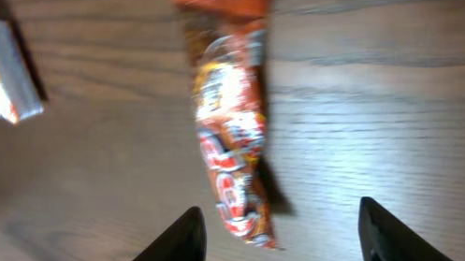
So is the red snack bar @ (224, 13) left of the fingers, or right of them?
left
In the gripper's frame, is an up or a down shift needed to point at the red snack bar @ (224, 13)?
Up.
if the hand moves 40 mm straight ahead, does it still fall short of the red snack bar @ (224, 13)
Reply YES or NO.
YES.
